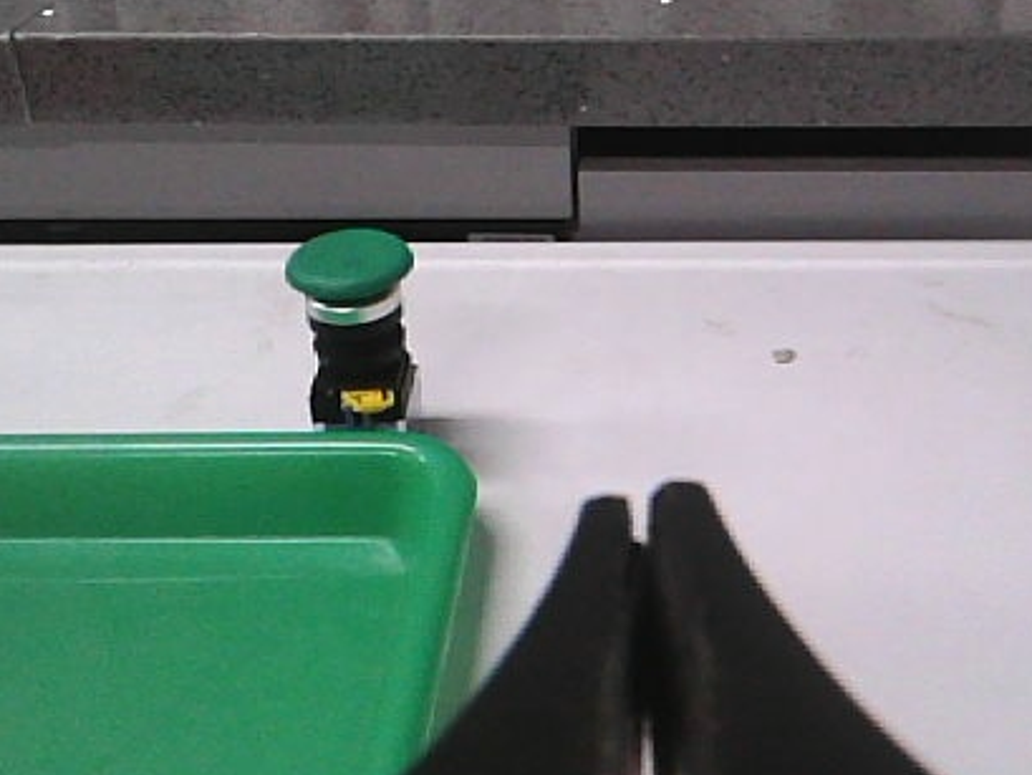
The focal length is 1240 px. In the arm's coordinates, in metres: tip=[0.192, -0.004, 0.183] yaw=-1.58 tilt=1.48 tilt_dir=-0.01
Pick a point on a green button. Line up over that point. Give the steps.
Green button: pixel (346, 266)
Spot straight below the gripper: below the picture
Offset right in the picture ≈ -0.094 m
Offset up in the picture ≈ 0.248 m
Picture right, in the arm's axes = (cos(yaw), sin(yaw)) = (cos(-1.58), sin(-1.58)) = (-0.009, -1.000)
Picture up, in the arm's axes = (-sin(yaw), cos(yaw)) = (1.000, -0.009)
Move = offset right × picture right + offset up × picture up = -0.094 × (-0.009, -1.000) + 0.248 × (1.000, -0.009) = (0.249, 0.092) m
New position = tip + move = (0.192, -0.004) + (0.249, 0.092) = (0.441, 0.088) m
Distance to move = √(0.249² + 0.092²) = 0.265 m
Already lined up (within 0.02 m)? 0.265 ≥ 0.02, so no
